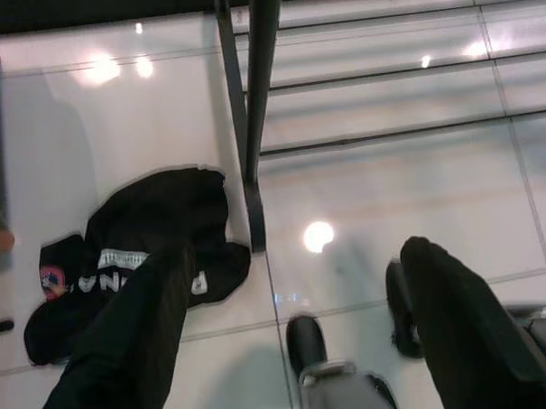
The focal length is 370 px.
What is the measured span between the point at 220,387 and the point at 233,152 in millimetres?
398

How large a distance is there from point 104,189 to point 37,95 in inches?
8.65

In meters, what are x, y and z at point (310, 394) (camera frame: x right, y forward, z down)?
(0.037, 0.364, 0.191)

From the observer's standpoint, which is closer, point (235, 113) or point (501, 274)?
point (235, 113)

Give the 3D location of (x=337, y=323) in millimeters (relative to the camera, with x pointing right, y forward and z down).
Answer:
(109, 621, 204)

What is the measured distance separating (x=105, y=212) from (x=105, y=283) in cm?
11.2

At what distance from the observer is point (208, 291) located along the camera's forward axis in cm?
58.2

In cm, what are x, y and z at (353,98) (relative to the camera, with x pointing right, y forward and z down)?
(15.2, 69.1, -19.9)

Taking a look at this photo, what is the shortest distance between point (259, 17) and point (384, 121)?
0.530 metres

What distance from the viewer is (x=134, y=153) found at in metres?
0.643

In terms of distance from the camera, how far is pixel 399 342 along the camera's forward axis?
616mm

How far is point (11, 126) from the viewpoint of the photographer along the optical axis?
0.641 m

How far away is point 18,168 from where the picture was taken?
0.626 metres

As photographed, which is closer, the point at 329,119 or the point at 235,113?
the point at 235,113

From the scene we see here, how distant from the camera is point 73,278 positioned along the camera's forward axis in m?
0.568

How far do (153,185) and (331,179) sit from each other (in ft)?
1.010

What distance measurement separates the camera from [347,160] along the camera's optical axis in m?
0.668

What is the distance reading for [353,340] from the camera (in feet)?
2.026

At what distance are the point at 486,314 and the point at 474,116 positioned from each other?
745 millimetres

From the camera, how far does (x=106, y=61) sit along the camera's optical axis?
2.208 ft
